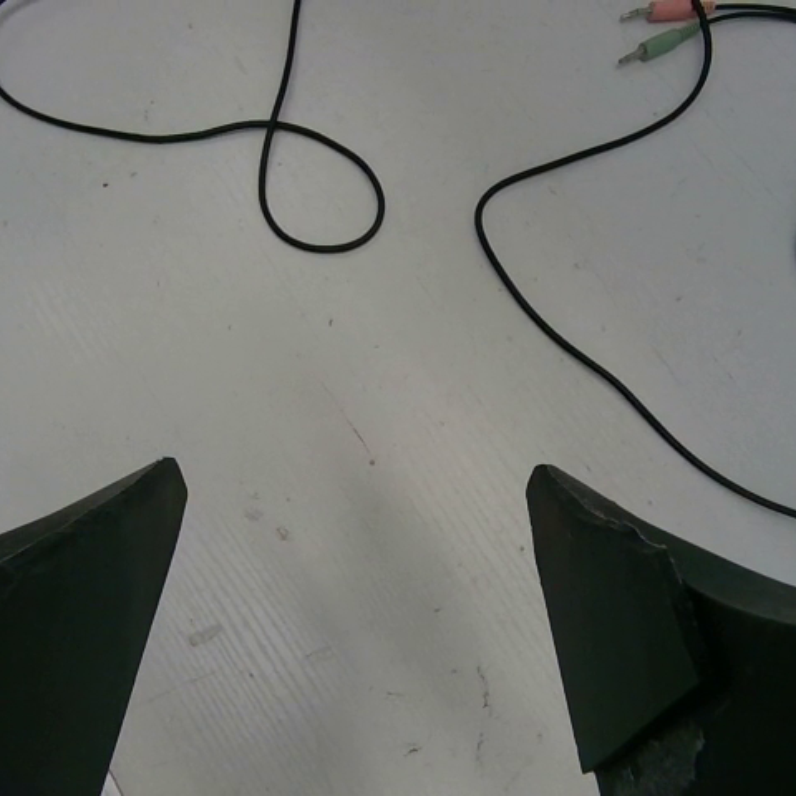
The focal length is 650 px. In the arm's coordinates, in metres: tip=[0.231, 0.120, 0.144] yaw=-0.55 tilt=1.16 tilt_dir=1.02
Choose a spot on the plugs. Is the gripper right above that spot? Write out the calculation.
Plugs: at (662, 43)
Spot straight below the gripper: (367, 529)
Offset right in the image ≈ 0.144 m
Offset up in the image ≈ 0.236 m
Image right, in the arm's axes = (cos(yaw), sin(yaw)) = (cos(-0.55), sin(-0.55)) = (0.853, -0.523)
Image up, in the arm's axes = (-sin(yaw), cos(yaw)) = (0.523, 0.853)
Move = offset right × image right + offset up × image up = 0.144 × (0.853, -0.523) + 0.236 × (0.523, 0.853) = (0.246, 0.126) m
Goal = tip + move = (0.231, 0.120) + (0.246, 0.126) = (0.477, 0.246) m
Length of the move = √(0.246² + 0.126²) = 0.276 m
Lined up (within 0.02 m)? 0.276 ≥ 0.02, so no
